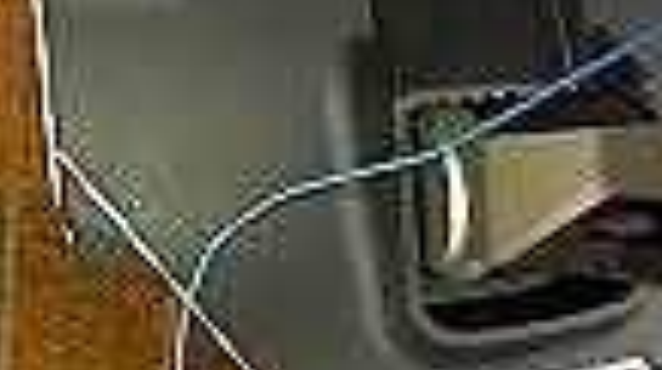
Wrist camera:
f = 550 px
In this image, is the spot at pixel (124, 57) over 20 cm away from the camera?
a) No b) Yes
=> b
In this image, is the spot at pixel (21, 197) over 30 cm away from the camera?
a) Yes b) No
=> a
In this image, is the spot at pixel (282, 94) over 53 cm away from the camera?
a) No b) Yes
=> a
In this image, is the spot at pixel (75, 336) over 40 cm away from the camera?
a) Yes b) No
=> a
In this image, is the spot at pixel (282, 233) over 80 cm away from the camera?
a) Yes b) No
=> b
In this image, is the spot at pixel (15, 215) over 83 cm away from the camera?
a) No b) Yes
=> a
